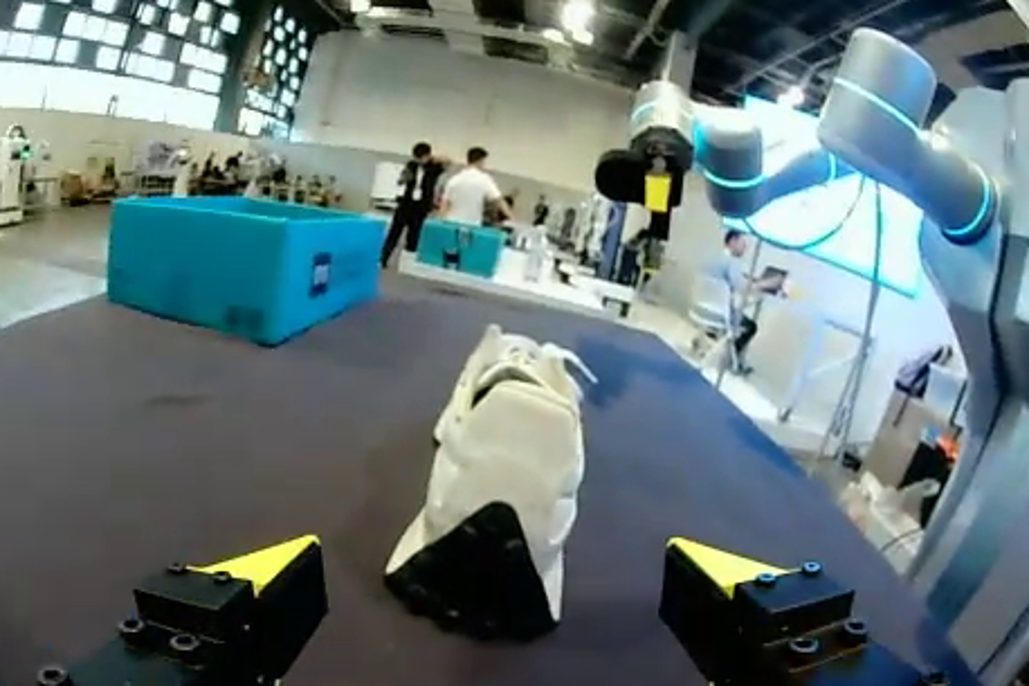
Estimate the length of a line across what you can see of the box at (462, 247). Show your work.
True span ≈ 29.1 cm
Edge pixels: (420, 238), (499, 255)
Span in pixels = √((499 − 420)² + (255 − 238)²) = 81 px
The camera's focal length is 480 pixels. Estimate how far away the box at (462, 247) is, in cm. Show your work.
Distance from the camera = focal length × true span ÷ span in pixels = 480 × 29.1 ÷ 81 = 172.4 cm
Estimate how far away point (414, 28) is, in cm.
606.9
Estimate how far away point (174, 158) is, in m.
4.777
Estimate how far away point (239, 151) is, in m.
5.569
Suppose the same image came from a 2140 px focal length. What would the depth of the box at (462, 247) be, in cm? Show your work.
Distance from the camera = focal length × true span ÷ span in pixels = 2140 × 29.1 ÷ 81 = 768.8 cm
